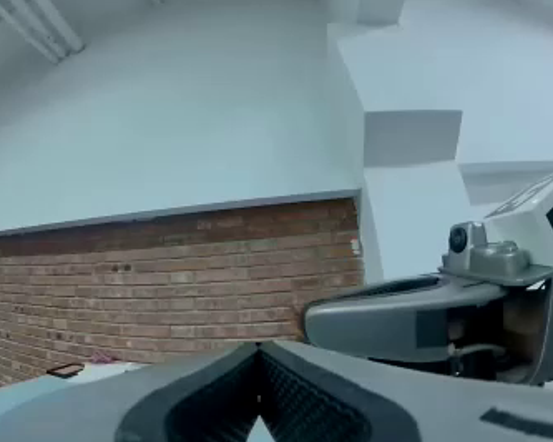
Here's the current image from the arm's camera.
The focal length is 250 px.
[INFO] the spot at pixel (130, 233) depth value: 110.2 cm
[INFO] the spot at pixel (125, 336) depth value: 97.9 cm
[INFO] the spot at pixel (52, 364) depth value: 93.3 cm
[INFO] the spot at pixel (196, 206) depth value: 100.3 cm
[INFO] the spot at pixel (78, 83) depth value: 122.7 cm
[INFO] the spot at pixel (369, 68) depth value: 86.6 cm
